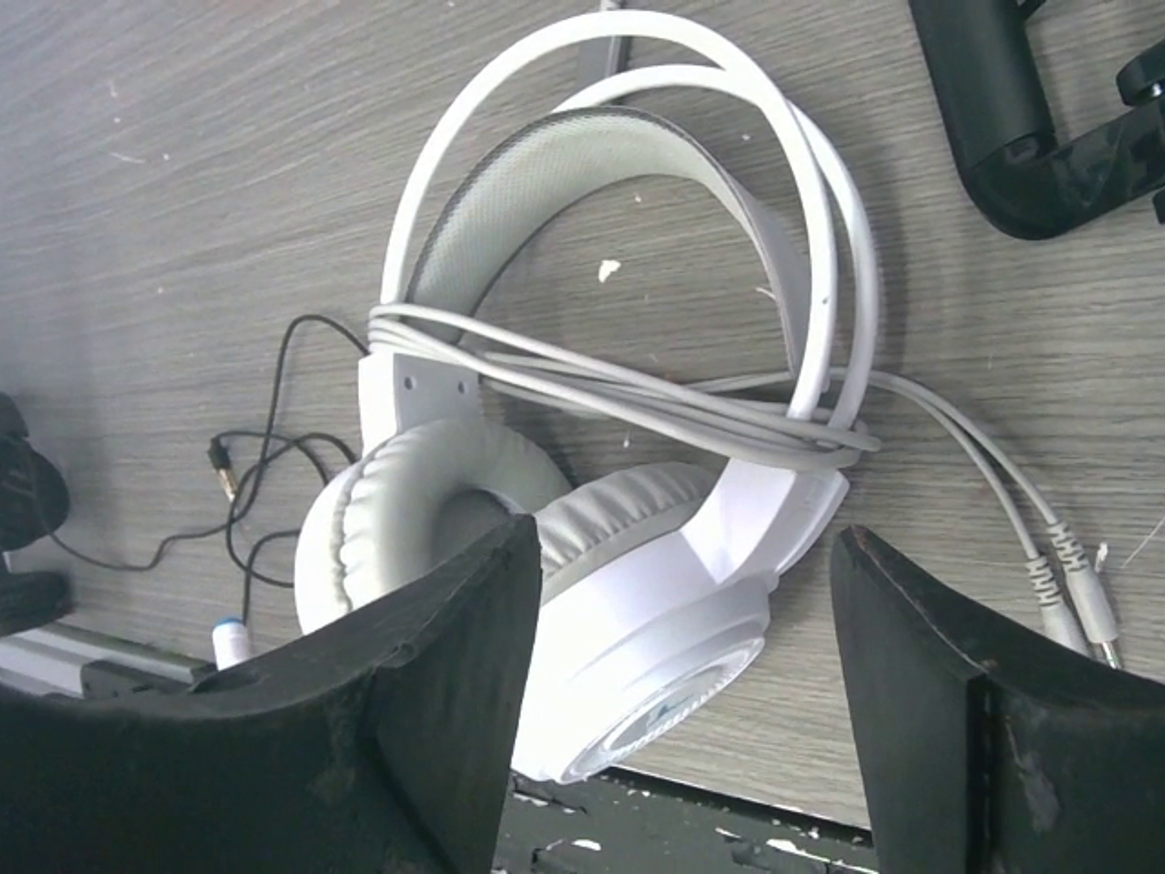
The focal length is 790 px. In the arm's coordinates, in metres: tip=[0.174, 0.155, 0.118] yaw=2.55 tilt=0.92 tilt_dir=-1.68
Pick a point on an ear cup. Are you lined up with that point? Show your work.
Ear cup: at (641, 501)
Where the gripper would land if lowered vertically: (808, 499)
Error right in the image ~ -0.039 m
Error up in the image ~ -0.001 m
Image right, in the arm's axes = (cos(yaw), sin(yaw)) = (cos(2.55), sin(2.55)) = (-0.830, 0.558)
Image up, in the arm's axes = (-sin(yaw), cos(yaw)) = (-0.558, -0.830)
Move = error right * image right + error up * image up = -0.039 * (-0.830, 0.558) + (-0.001) * (-0.558, -0.830) = (0.033, -0.021) m
New position = tip + move = (0.174, 0.155) + (0.033, -0.021) = (0.207, 0.134) m
Distance to move = sqrt(0.033**2 + (-0.021)**2) = 0.039 m
Lined up (within 0.02 m)? 0.039 >= 0.02, so no
